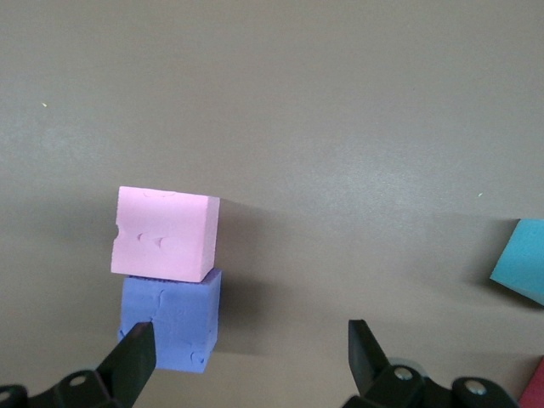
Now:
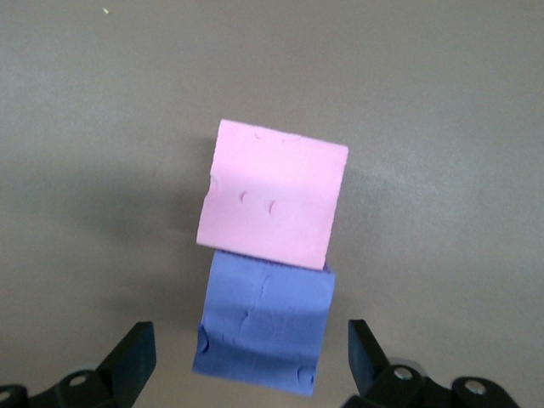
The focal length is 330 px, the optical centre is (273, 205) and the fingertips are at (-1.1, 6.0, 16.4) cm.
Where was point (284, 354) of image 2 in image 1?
[180, 344]
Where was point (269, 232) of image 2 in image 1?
[160, 260]
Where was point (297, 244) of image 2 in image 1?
[180, 266]
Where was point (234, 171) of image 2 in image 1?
[132, 220]
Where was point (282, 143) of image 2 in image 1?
[163, 198]
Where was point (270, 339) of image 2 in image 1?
[169, 335]
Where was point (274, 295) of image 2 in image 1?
[168, 303]
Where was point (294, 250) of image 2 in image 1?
[178, 270]
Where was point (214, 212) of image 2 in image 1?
[121, 249]
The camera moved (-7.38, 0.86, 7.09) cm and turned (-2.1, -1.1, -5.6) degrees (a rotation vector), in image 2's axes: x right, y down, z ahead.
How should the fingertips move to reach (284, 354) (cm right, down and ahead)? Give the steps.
Match in image 1: (180, 344)
Lens distortion: small
With the camera's turn undone = (180, 344) rotated by (2.1, 1.1, 5.6) degrees = (176, 320)
Shift in x = 176 - 284 = -108 px
Pixels from centre = 176 - 273 = -97 px
Depth = (focal length * move right - pixels from centre * move ahead) / shift = (330 * (-7.38) - (-97) * 7.09) / (-108) = (-2435.4 - (-687.73)) / (-108) = -1747.67 / (-108) = 16.2 cm
Right of the camera = (x - centre x) * depth / focal length = (284 - 273) * 16.2 / 330 = 0.5 cm
Down from the camera = (y - centre y) * depth / focal length = (354 - 205) * 16.2 / 330 = 7.3 cm
Offset = (right, down, depth) - fingertips = (0.5, 7.3, 16.2) - (-1.1, 6.0, 16.4) = (1.6, 1.3, -0.2) cm
Would the fingertips close on that exact spot? maybe
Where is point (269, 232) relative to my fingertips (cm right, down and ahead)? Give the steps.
Match in image 1: (160, 260)
Lens distortion: small
With the camera's turn undone = (160, 260) rotated by (2.1, 1.1, 5.6) degrees = (163, 237)
Shift in x = 163 - 269 = -106 px
Pixels from centre = 163 - 273 = -110 px
Depth = (focal length * move right - pixels from centre * move ahead) / shift = (330 * (-7.38) - (-110) * 7.09) / (-106) = (-2435.4 - (-779.9)) / (-106) = -1655.5 / (-106) = 15.6 cm
Right of the camera = (x - centre x) * depth / focal length = (269 - 273) * 15.6 / 330 = -0.2 cm
Down from the camera = (y - centre y) * depth / focal length = (232 - 205) * 15.6 / 330 = 1.3 cm
Offset = (right, down, depth) - fingertips = (-0.2, 1.3, 15.6) - (-1.1, 6.0, 16.4) = (0.9, -4.7, -0.8) cm
Would the fingertips close on that exact spot? no
